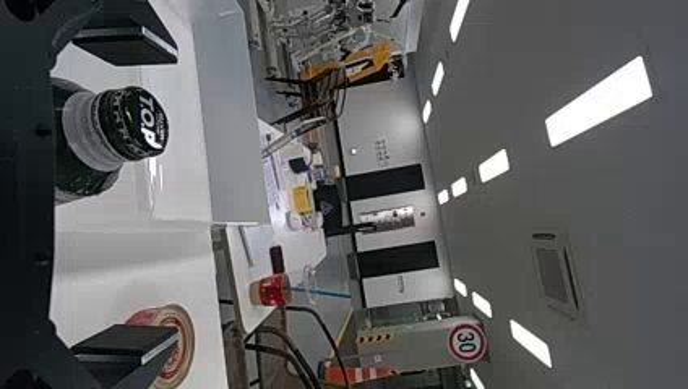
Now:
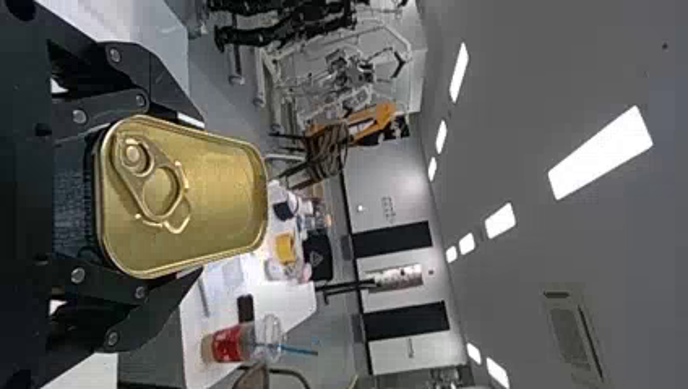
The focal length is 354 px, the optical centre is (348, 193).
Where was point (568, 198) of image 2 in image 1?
[564, 145]
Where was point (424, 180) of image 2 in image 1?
[418, 123]
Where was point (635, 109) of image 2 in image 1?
[639, 59]
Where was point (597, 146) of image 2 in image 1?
[598, 95]
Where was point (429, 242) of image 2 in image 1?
[421, 185]
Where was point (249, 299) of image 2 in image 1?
[278, 249]
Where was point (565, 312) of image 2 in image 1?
[550, 251]
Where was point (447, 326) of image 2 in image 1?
[436, 264]
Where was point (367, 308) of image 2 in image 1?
[360, 248]
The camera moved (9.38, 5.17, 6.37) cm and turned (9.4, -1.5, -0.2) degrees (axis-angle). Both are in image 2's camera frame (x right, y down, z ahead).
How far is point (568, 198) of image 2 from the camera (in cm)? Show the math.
Same point in image 1: (564, 145)
Lens distortion: small
Corrected for the turn = (564, 145) rotated by (-9.4, 1.5, 0.2) degrees = (575, 204)
Parallax in x = 575 − 568 = 7 px, too small to triangulate
Depth ≈ 306.9 cm
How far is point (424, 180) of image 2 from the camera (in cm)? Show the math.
Same point in image 1: (418, 123)
Lens distortion: small
Corrected for the turn = (418, 123) rotated by (-9.4, 1.5, 0.2) degrees = (426, 182)
Parallax in x = 426 − 424 = 2 px, too small to triangulate
Depth ≈ 860.9 cm
